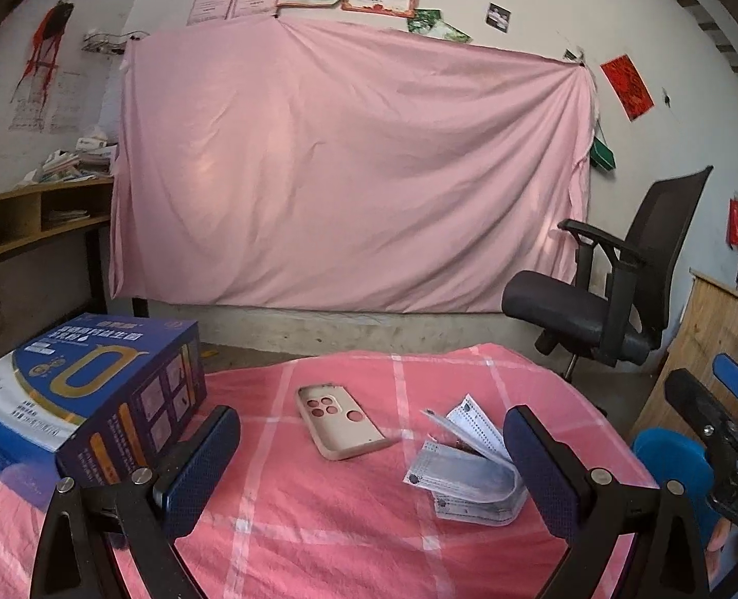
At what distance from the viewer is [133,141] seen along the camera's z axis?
82.8 cm

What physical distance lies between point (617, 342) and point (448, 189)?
760 millimetres

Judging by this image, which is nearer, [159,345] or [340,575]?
[340,575]

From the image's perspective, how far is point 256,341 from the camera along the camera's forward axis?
1.247 metres

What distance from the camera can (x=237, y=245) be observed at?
3.460 ft

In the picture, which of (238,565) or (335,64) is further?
(335,64)

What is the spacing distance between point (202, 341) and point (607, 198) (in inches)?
75.82

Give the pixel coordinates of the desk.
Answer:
(346,547)

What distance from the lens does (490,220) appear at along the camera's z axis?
1.069 meters

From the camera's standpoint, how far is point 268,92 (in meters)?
0.904

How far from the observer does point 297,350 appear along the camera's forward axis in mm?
1272

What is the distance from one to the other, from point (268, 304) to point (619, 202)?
1.629m

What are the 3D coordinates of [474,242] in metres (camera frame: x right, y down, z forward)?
(0.388, -0.212, 1.103)

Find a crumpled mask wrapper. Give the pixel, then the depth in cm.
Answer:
(470, 478), 16.7 cm

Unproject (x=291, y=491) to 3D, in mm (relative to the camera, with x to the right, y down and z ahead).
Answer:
(-47, 114, 160)

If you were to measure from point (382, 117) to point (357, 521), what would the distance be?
1114 millimetres

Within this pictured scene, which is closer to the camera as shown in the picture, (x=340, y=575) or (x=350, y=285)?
(x=340, y=575)

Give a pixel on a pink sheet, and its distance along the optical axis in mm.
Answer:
[357, 167], 1019 mm

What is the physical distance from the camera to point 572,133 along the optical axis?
3.093 ft

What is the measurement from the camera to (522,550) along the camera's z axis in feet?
0.405
